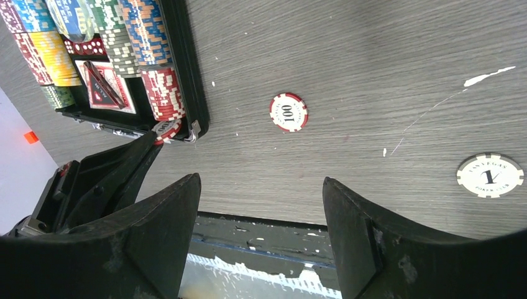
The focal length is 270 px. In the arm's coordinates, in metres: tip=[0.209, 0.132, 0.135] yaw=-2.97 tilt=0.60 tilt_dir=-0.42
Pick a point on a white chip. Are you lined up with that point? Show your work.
White chip: at (489, 172)
Going straight down, the gripper lands at: (330, 104)
Offset right in the image ≈ 0.130 m
Offset up in the image ≈ -0.030 m
Image right, in the arm's axes = (cos(yaw), sin(yaw)) = (cos(-2.97), sin(-2.97)) = (-0.985, -0.171)
Image up, in the arm's axes = (-sin(yaw), cos(yaw)) = (0.171, -0.985)
Move = offset right × image right + offset up × image up = 0.130 × (-0.985, -0.171) + (-0.030) × (0.171, -0.985) = (-0.133, 0.007) m
New position = tip + move = (0.209, 0.132) + (-0.133, 0.007) = (0.076, 0.139) m
Length of the move = √((-0.133)² + 0.007²) = 0.133 m
Lined up (within 0.02 m)? 0.133 ≥ 0.02, so no
